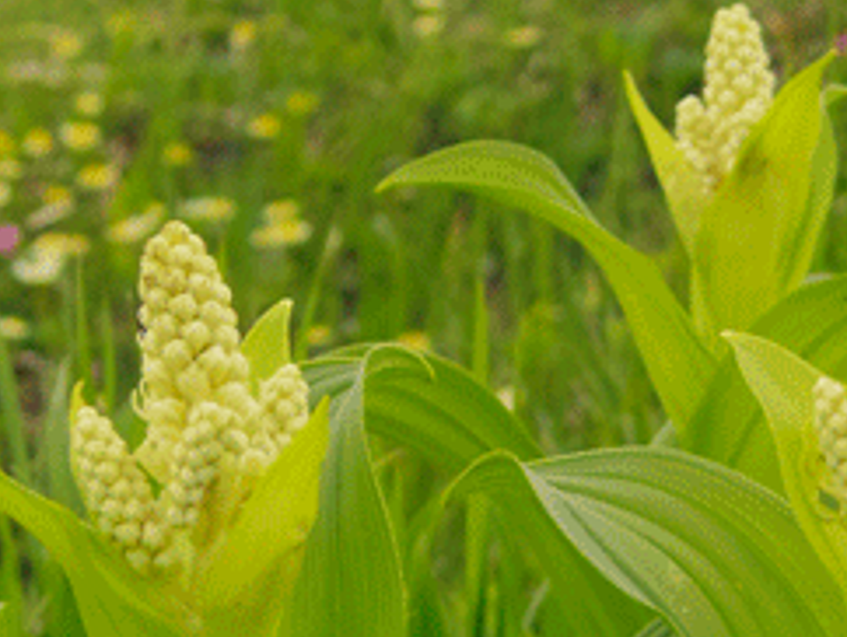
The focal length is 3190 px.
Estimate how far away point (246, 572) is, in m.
0.758
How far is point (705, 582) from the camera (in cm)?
80.2
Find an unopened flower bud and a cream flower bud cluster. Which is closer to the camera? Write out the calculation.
Unopened flower bud: pixel (726, 96), depth ≈ 100.4 cm
Cream flower bud cluster: pixel (183, 414), depth ≈ 74.5 cm
Comparison: 74.5 < 100.4
Closer: cream flower bud cluster
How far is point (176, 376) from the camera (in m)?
0.740
